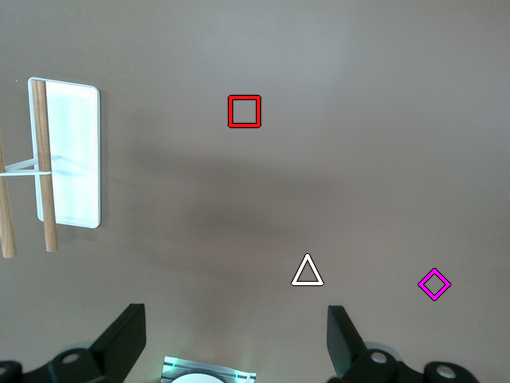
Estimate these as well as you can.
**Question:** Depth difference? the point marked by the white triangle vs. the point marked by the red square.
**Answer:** The depth of the point marked by the white triangle exceeds that of the point marked by the red square by 8.8 centimetres.

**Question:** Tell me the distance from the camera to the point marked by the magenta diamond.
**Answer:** From the viewpoint of this photo, the point marked by the magenta diamond is 58.0 centimetres away.

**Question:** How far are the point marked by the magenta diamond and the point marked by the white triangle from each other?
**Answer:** Measured in 3D, the distance from the point marked by the magenta diamond to the point marked by the white triangle is 24.5 centimetres.

